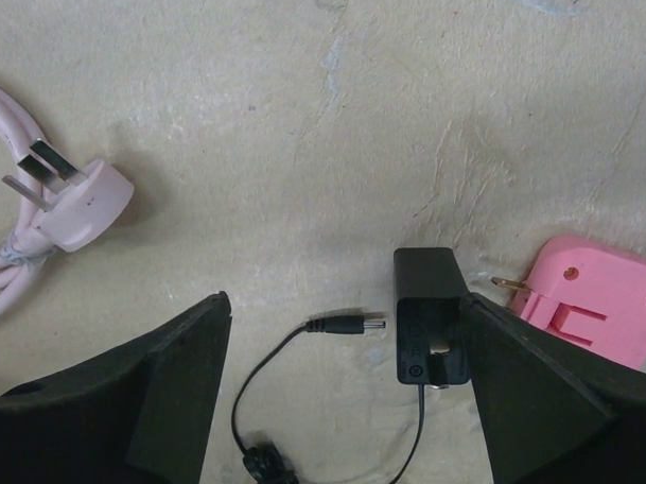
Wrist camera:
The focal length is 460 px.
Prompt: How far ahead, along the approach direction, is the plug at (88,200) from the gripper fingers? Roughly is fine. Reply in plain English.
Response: Ignoring sideways offset, the plug at (88,200) is ahead of the fingertips along the gripper's axis by 4 cm.

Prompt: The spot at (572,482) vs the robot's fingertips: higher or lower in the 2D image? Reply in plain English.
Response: The spot at (572,482) is lower in the 2D image.

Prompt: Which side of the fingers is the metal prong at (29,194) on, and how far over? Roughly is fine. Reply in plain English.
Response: The lateral offset of the metal prong at (29,194) from the gripper fingertips is 12 cm left.

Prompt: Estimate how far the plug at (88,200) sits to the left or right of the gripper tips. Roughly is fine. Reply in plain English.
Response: The lateral offset of the plug at (88,200) from the gripper fingertips is 9 cm left.

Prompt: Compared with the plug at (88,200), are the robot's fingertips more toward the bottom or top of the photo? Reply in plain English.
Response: The robot's fingertips are closer to the bottom edge than the plug at (88,200).

